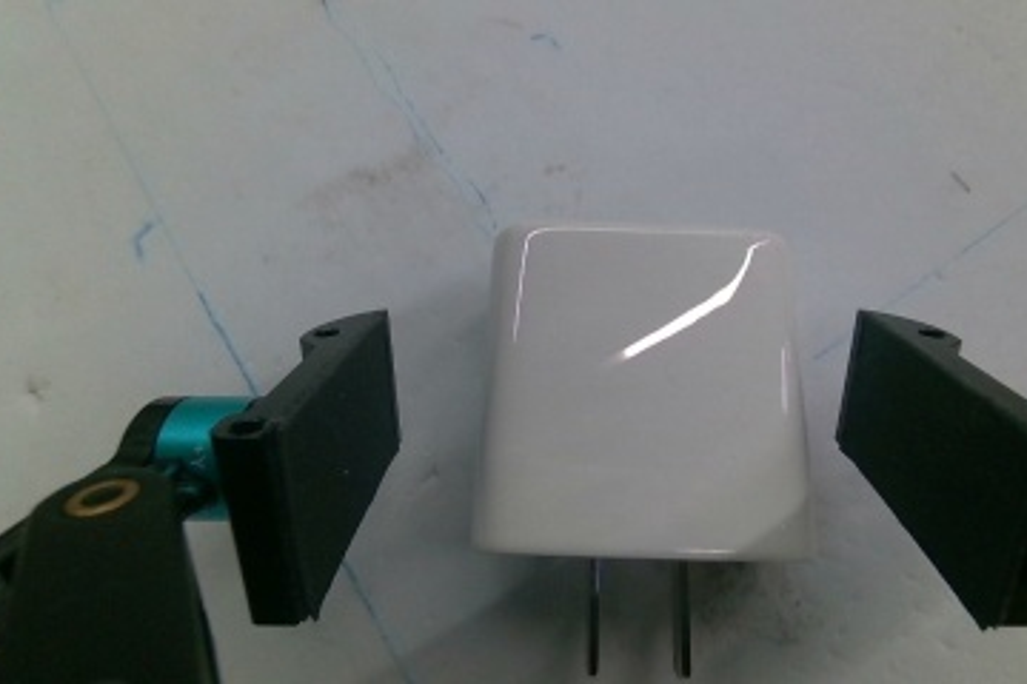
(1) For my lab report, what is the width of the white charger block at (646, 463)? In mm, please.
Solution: 43 mm.
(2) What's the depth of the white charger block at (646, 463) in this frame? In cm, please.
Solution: 8.3 cm.
